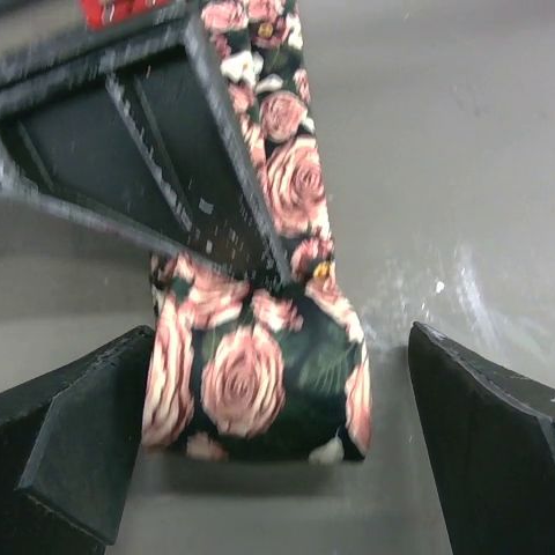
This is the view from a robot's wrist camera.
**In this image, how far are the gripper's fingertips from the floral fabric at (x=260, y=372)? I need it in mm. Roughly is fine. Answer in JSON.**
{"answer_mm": 46}

